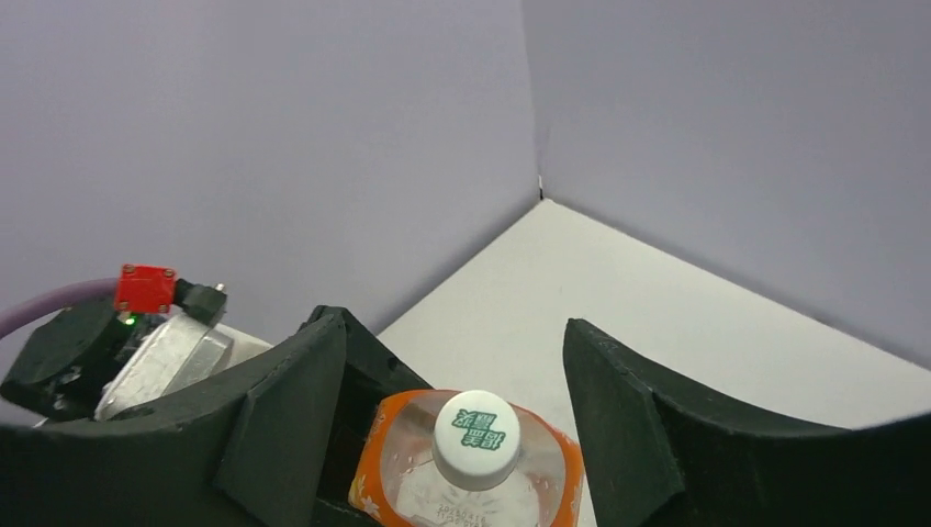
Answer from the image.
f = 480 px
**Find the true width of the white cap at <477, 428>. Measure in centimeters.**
2.9 centimeters

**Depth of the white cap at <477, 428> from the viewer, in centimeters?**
16.2 centimeters

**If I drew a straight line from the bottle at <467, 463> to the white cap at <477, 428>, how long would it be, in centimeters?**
1.2 centimeters

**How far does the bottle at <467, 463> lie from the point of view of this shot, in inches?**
6.1 inches

